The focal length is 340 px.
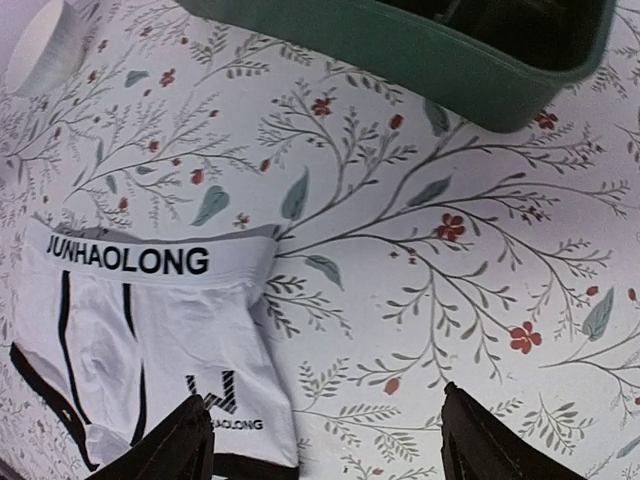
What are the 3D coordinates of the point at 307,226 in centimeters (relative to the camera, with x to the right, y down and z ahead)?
(-0.8, -0.7, 19.8)

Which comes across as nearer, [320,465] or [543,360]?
[543,360]

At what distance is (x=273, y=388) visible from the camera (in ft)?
0.644

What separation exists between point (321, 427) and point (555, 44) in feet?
0.927

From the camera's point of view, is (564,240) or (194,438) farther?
(564,240)

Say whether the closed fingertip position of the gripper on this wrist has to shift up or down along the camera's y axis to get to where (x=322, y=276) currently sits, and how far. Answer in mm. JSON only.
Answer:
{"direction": "up", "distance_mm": 30}

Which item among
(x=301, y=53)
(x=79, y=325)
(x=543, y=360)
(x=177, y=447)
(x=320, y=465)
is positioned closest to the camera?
(x=177, y=447)

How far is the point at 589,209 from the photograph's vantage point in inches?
6.04

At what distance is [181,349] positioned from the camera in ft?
0.713

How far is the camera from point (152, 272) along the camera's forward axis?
0.227 m

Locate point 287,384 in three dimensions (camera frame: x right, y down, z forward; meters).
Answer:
(-0.021, 0.089, 0.195)

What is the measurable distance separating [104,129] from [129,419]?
0.258 meters

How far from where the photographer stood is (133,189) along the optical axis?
0.789 feet

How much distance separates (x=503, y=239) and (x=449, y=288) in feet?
0.132

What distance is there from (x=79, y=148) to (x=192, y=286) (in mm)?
200

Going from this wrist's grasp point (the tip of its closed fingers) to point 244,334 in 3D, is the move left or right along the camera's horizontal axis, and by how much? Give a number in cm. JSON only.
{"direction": "left", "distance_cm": 5.0}

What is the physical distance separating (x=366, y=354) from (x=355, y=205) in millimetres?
84

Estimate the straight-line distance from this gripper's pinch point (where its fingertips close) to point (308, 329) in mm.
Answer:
101

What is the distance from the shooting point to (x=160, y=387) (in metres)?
0.221

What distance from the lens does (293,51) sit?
0.211 meters

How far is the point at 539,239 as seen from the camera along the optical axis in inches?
6.37

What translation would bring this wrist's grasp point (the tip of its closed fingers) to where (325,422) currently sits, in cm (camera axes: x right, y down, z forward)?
(0.1, 5.9, 9.3)

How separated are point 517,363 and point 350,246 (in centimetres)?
11.7

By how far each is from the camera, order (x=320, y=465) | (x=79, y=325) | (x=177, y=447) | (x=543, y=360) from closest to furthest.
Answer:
(x=177, y=447) < (x=543, y=360) < (x=320, y=465) < (x=79, y=325)

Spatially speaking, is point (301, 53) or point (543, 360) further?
point (301, 53)

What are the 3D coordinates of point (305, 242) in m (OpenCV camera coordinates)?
(-0.010, 0.003, 0.198)

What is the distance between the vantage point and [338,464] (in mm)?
182
